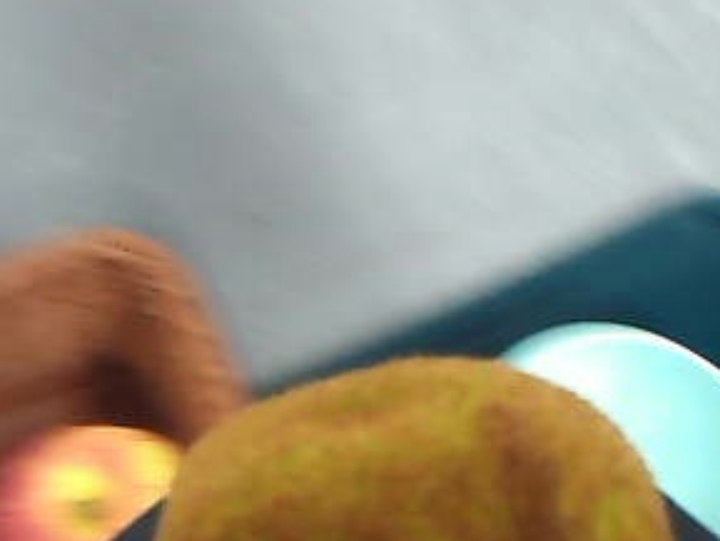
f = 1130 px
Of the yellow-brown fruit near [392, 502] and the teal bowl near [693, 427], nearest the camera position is the yellow-brown fruit.
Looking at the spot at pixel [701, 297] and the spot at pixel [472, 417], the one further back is the spot at pixel [701, 297].
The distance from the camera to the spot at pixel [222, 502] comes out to 9.5 cm.
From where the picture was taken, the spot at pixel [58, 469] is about 38.5 cm away.
